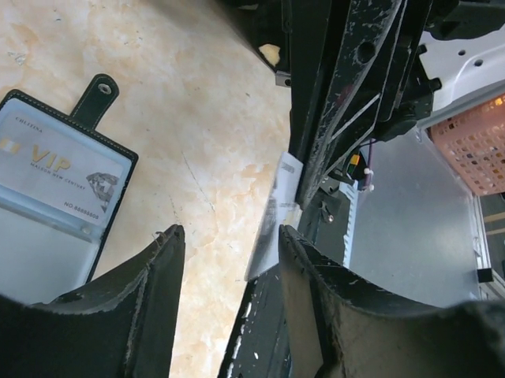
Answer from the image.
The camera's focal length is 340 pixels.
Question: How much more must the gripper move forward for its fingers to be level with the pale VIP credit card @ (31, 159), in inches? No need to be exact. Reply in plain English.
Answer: Along the gripper's pointing direction, the pale VIP credit card @ (31, 159) lies ahead of the fingertips by 3 in.

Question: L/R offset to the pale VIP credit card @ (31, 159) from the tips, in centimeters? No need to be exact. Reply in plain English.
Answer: The side-to-side move that centers the gripper on the pale VIP credit card @ (31, 159) is 14 cm left.

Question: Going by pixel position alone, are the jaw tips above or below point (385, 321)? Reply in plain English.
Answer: The jaw tips appear above point (385, 321) in the frame.

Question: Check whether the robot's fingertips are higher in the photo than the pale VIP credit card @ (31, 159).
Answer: No.

